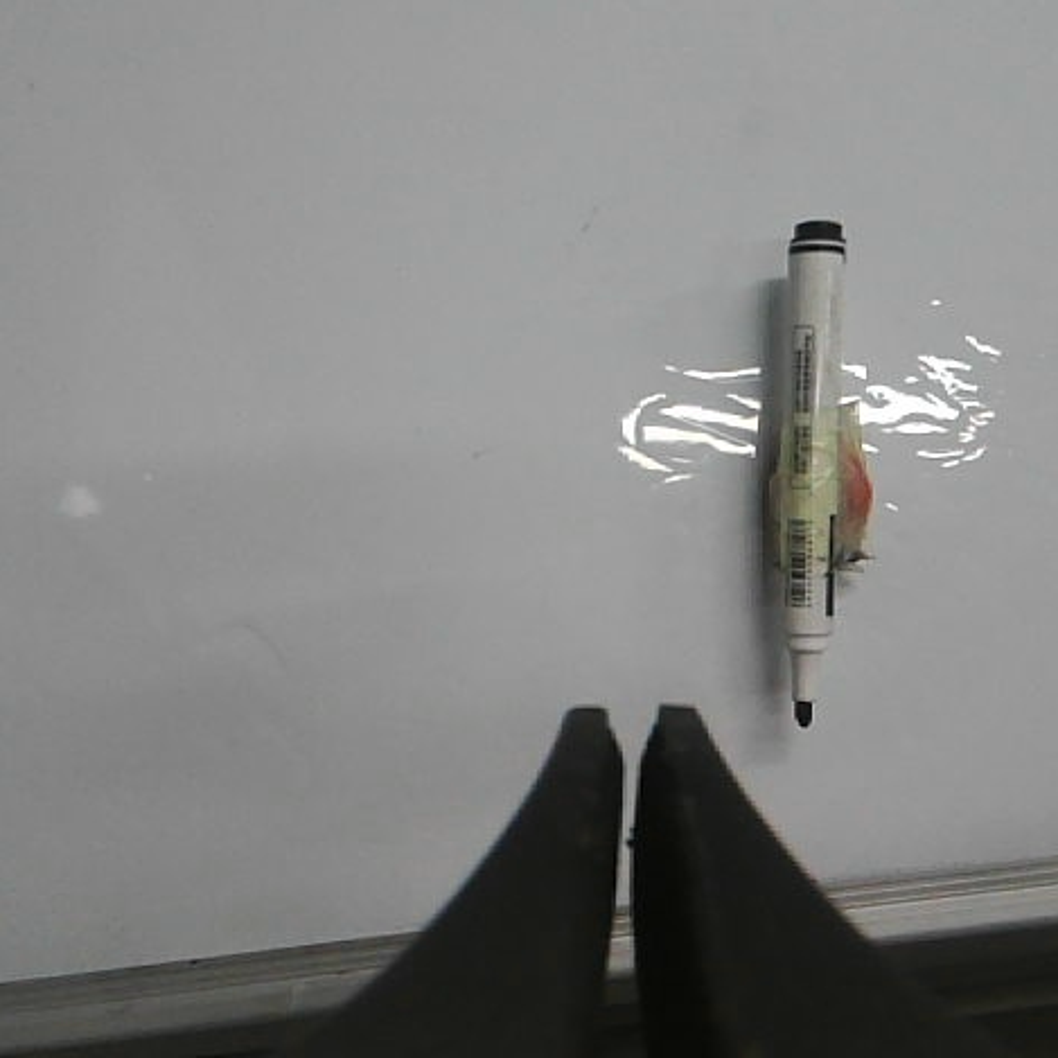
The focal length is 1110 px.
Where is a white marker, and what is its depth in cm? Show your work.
Location: (806, 472)
Endpoints: (804, 725), (813, 222)
Apparent size = √((813 - 804)² + (725 - 222)²) = 503 px
True size ≈ 13.9 cm
Distance = focal length · true size / apparent size = 1110 · 13.9 / 503 = 30.7 cm
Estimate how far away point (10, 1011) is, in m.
0.301
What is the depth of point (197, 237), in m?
0.309
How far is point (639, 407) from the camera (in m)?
0.321
